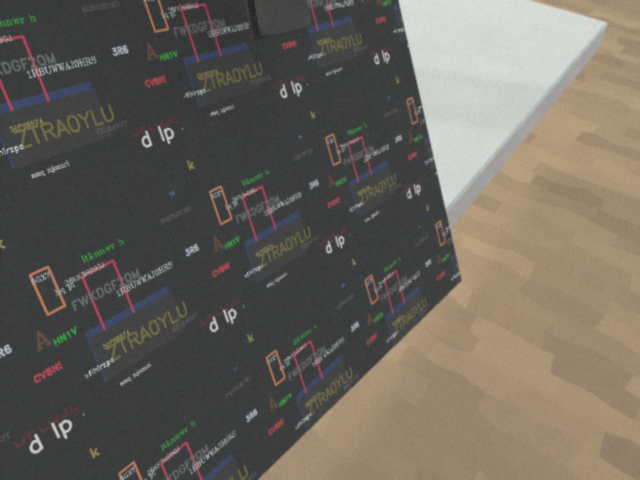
Between point column 603, row 15 and point column 635, row 401, what's closest to the camera?
(A) point column 635, row 401 (B) point column 603, row 15
(A) point column 635, row 401

From this vantage point, how far off is point column 137, row 173?
(A) 16.9 cm (B) 6.1 cm (C) 28.2 cm (D) 10.1 cm
(A) 16.9 cm

Guess how far point column 164, row 287 is from the lens.
(A) 8.8 cm (B) 34.9 cm (C) 4.4 cm (D) 17.5 cm
(D) 17.5 cm

Give me the direct distance from point column 362, row 133 to point column 635, row 401.
(A) 97.7 cm (B) 162.3 cm (C) 58.8 cm
(A) 97.7 cm

Is point column 52, row 287 further back in the scene than point column 362, row 133?
(A) No (B) Yes
(A) No

